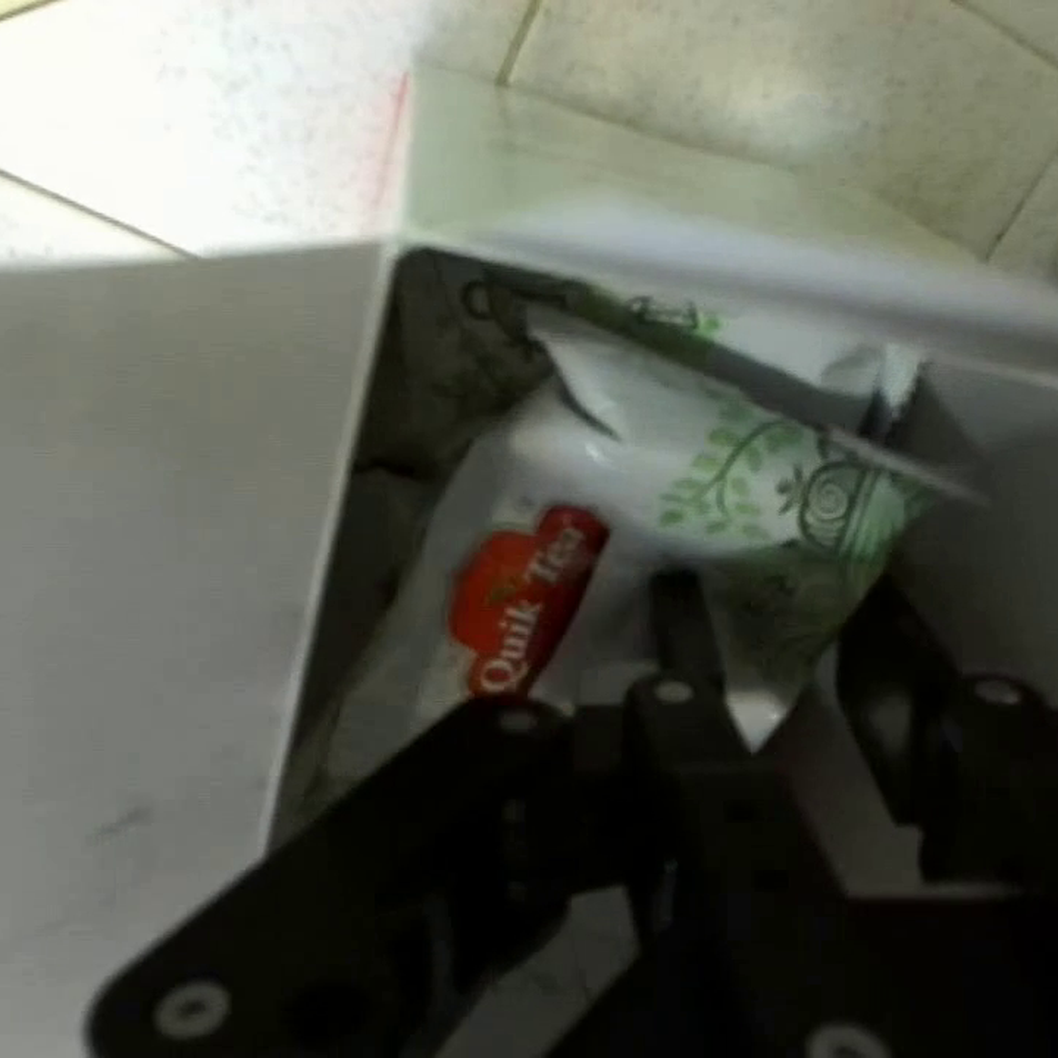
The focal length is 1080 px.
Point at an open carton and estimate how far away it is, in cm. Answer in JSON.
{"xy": [1033, 575], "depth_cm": 15.8}
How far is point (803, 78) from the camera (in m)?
0.212
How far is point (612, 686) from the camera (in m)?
0.162
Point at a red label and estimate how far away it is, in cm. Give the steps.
Position in the image: (531, 594)
Edge pixels: (466, 687), (563, 504)
Apparent size = sqrt((563 - 466)**2 + (687 - 504)**2) = 207 px
Physical size ~ 2.9 cm
Distance from the camera = focal length * physical size / apparent size = 1080 * 2.9 / 207 = 15.1 cm
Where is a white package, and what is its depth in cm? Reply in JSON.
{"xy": [637, 479], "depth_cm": 15.5}
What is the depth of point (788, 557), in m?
0.163
